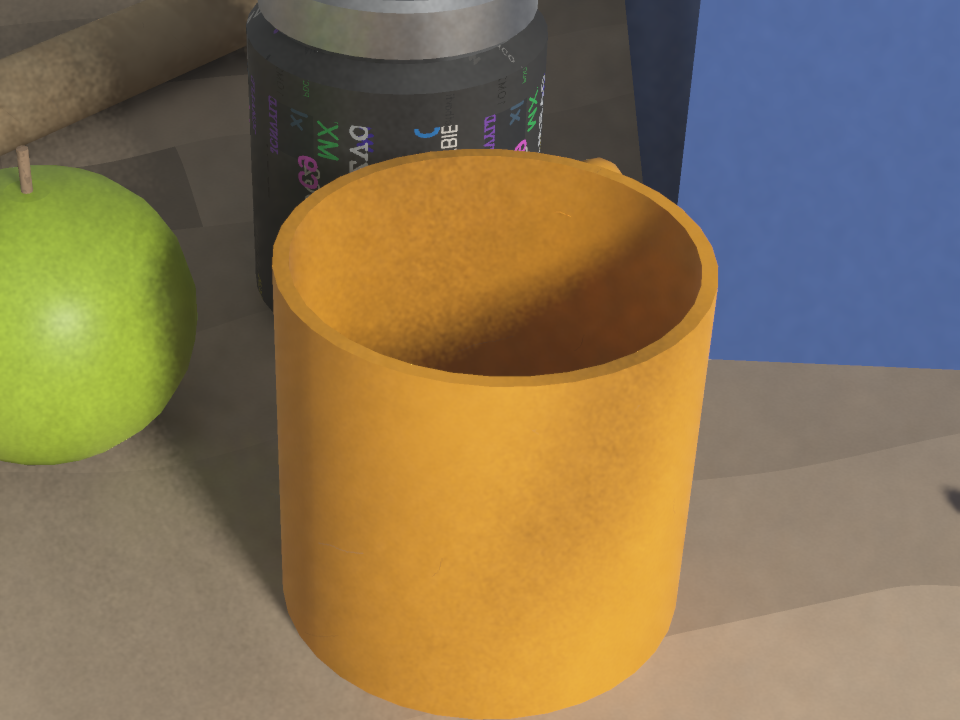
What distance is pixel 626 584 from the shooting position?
349 mm

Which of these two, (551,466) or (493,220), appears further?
(493,220)

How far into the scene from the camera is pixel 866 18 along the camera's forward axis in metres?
0.41

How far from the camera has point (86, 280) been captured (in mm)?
380

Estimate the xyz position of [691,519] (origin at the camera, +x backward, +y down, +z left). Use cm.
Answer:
(-40.8, 3.5, -4.7)

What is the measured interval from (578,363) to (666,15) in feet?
0.41

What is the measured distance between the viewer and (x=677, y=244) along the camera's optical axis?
1.179 feet

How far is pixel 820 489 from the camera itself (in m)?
0.42

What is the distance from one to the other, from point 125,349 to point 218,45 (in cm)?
20.8

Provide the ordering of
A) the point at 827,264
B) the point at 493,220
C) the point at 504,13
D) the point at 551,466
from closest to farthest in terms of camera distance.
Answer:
the point at 551,466
the point at 493,220
the point at 504,13
the point at 827,264

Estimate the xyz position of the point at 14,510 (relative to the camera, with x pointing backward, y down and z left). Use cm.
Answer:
(-40.2, 3.3, 10.1)

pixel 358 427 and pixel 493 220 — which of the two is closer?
pixel 358 427

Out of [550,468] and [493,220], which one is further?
[493,220]

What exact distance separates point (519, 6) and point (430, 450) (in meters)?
0.13

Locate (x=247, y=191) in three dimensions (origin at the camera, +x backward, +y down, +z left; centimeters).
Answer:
(-51.8, -4.7, 6.5)

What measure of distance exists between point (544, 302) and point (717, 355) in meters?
0.08

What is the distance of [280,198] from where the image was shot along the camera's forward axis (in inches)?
17.11

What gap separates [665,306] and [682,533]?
1.79 inches

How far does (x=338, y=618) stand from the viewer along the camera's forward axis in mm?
355

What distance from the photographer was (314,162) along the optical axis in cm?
42.1

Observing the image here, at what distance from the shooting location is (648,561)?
35.1 cm

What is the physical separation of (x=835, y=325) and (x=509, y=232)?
10.6cm

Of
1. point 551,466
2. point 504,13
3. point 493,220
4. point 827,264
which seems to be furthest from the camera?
point 827,264
